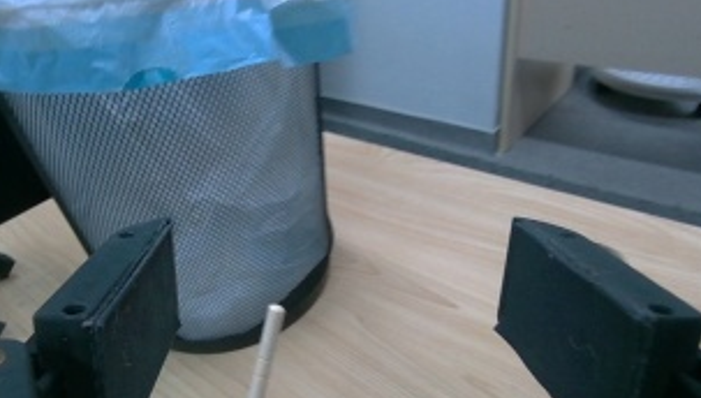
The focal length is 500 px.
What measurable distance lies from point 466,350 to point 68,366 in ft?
1.075

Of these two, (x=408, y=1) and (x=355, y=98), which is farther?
(x=355, y=98)

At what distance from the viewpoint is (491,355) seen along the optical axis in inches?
13.91

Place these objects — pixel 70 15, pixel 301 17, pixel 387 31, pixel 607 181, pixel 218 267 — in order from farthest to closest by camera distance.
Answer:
pixel 387 31 > pixel 607 181 > pixel 218 267 > pixel 301 17 > pixel 70 15

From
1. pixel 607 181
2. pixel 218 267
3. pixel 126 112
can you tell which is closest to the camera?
pixel 126 112

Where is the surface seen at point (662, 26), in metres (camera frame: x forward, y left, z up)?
(1.319, -0.754, 0.418)

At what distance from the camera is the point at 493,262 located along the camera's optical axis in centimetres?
43.1

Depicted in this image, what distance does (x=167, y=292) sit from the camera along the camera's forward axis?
91mm

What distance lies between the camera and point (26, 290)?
45.1 centimetres

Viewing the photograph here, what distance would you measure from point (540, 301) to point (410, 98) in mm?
1812

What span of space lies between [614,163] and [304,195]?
59.96 inches

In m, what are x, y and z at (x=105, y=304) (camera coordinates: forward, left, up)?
(0.067, 0.034, -0.015)

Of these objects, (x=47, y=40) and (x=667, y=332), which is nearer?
(x=667, y=332)

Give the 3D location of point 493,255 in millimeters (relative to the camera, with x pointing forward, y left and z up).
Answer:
(438, -120, -48)

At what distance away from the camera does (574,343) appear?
0.084 m

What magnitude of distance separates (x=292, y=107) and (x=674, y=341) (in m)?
0.273

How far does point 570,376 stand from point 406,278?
339 millimetres

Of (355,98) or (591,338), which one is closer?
(591,338)

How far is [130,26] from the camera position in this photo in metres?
0.202

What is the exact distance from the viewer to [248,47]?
0.218 meters

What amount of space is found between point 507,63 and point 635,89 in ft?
1.838

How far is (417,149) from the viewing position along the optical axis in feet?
6.146

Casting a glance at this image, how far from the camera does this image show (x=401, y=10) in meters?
1.693
